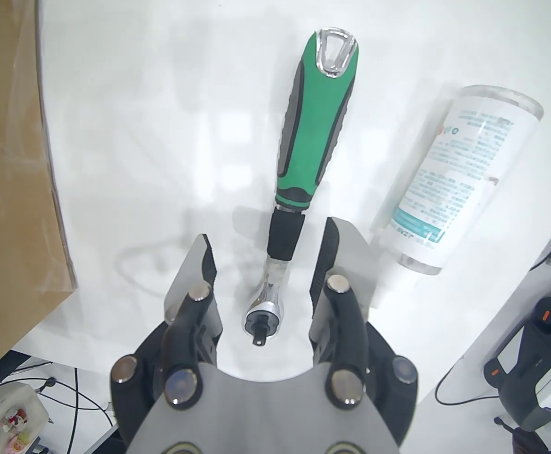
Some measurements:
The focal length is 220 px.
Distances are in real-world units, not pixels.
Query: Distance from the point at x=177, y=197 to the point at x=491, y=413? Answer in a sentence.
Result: The point at x=491, y=413 and the point at x=177, y=197 sit about 224.4 centimeters from each other.
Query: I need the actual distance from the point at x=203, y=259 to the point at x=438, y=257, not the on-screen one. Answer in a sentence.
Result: Measured point to point, the point at x=203, y=259 and the point at x=438, y=257 are 12.6 centimeters apart.
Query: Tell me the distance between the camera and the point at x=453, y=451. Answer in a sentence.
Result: The distance from the camera to the point at x=453, y=451 is 154.3 centimeters.
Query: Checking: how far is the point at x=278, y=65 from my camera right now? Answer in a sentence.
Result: In camera coordinates, the point at x=278, y=65 has a depth of 11.8 centimeters.
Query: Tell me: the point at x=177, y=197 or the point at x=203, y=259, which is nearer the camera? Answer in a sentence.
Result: Comparing how far the point at x=177, y=197 and the point at x=203, y=259 are from the camera, the nearer is the point at x=203, y=259.
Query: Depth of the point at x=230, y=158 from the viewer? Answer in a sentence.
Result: The camera sees the point at x=230, y=158 at a depth of 14.2 centimeters.
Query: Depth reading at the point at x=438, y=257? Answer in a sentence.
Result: The point at x=438, y=257 has a depth from the camera of 12.1 centimeters.
